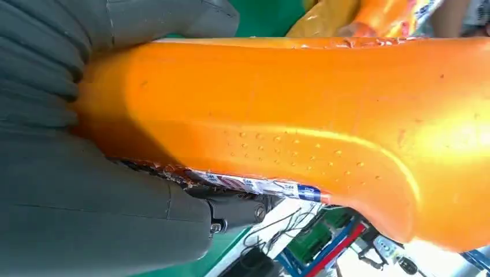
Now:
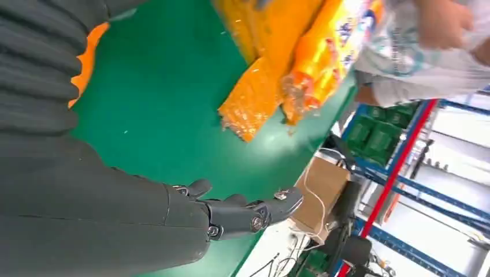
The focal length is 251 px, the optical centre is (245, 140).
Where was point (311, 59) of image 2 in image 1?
[381, 6]
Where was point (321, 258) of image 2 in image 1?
[338, 216]
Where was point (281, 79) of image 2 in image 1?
[339, 30]
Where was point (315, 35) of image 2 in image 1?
out of view
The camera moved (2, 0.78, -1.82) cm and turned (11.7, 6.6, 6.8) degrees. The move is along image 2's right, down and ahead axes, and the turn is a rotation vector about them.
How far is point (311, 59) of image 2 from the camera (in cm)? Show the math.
Same point in image 1: (381, 6)
Lens distortion: small
Without the rotation = (381, 6) rotated by (-11.7, -6.6, -6.8) degrees = (325, 59)
Disparity in x = 325 - 311 = 14 px
Pixels from centre = 325 - 245 = 80 px
Depth = (focal length × move right - pixels from centre × move ahead) / disparity = (251 × 2 - 80 × (-1.82)) / 14 = (502 - (-145.6)) / 14 = 647.6 / 14 = 46.3 cm
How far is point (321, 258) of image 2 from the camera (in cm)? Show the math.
Same point in image 1: (338, 216)
Lens distortion: small
Without the rotation = (338, 216) rotated by (-11.7, -6.6, -6.8) degrees = (324, 261)
Disparity in x = 324 - 321 = 3 px, too small to triangulate
Depth by eye ≈ 213.8 cm
